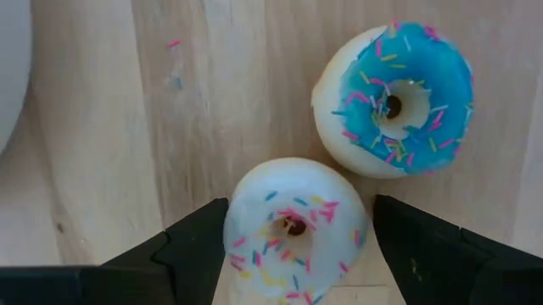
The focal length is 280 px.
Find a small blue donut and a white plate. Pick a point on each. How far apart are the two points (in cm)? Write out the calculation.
Small blue donut: pixel (405, 109), depth ≈ 8.8 cm
White plate: pixel (15, 29), depth ≈ 8.4 cm
Offset across the image ≈ 12.4 cm
Depth offset = 8.8 - 8.4 = 0.4 cm
Straight-line distance = √(offset across the image² + depth offset²) = √(12.4² + 0.4²) = 12.4 cm
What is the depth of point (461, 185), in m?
0.106
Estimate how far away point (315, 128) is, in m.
0.103
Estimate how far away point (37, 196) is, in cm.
11.2
